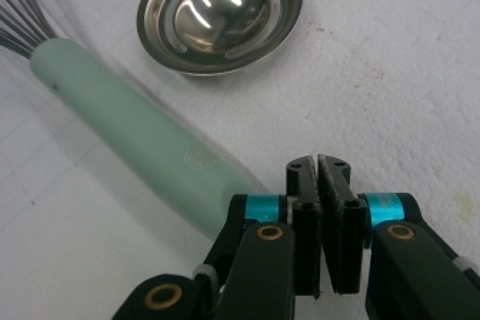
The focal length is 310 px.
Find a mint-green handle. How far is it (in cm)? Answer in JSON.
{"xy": [193, 177], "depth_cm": 11.5}
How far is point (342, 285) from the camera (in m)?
0.076
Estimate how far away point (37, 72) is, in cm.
13.8
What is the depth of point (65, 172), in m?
0.136
